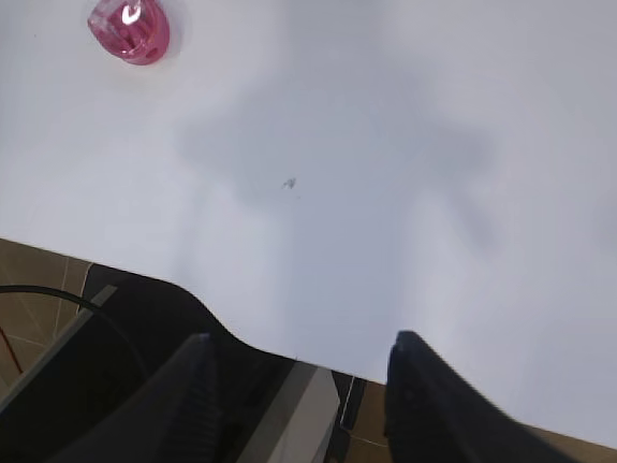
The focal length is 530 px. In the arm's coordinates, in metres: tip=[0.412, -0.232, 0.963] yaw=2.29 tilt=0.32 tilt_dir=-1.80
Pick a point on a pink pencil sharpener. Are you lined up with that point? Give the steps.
Pink pencil sharpener: at (130, 27)
Going straight down, the gripper lands at: (351, 231)
Offset right in the picture ≈ -0.118 m
Offset up in the picture ≈ 0.108 m
Picture right, in the arm's axes = (cos(yaw), sin(yaw)) = (cos(2.29), sin(2.29)) = (-0.659, 0.752)
Picture up, in the arm's axes = (-sin(yaw), cos(yaw)) = (-0.752, -0.659)
Move = offset right × picture right + offset up × picture up = -0.118 × (-0.659, 0.752) + 0.108 × (-0.752, -0.659) = (-0.003, -0.160) m
Goal = tip + move = (0.412, -0.232) + (-0.003, -0.160) = (0.409, -0.392) m
Length of the move = √((-0.003)² + (-0.160)²) = 0.160 m
Lined up (within 0.02 m)? 0.160 ≥ 0.02, so no
